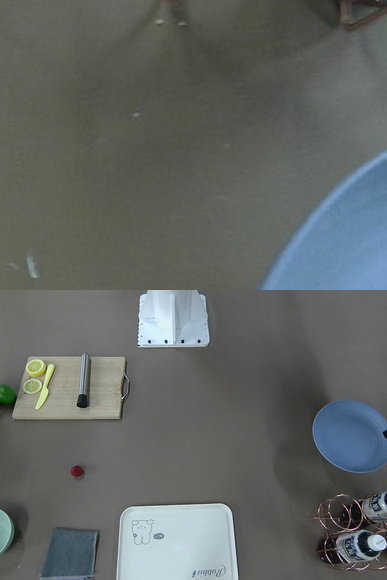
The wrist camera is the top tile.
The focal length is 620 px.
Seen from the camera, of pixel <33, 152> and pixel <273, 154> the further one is pixel <273, 154>.
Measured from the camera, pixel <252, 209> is 26 cm away.
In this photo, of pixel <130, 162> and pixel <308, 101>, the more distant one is pixel <308, 101>.
